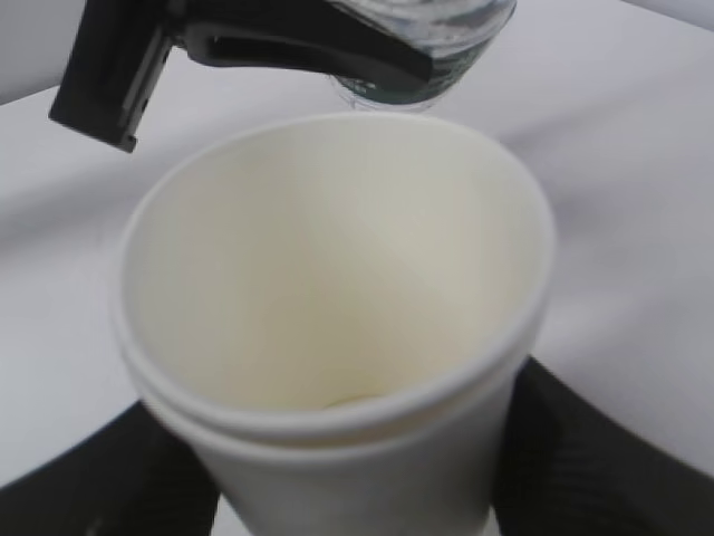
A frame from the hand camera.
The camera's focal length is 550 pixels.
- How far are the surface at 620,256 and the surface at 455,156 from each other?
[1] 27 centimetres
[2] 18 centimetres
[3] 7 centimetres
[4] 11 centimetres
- 2
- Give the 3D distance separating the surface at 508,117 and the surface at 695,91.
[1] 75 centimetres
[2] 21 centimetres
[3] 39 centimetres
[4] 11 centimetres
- 4
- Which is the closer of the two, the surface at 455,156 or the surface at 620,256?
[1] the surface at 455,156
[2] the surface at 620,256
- 1
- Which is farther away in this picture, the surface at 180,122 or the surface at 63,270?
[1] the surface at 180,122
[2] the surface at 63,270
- 1
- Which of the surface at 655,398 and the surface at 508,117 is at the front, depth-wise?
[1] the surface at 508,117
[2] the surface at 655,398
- 2
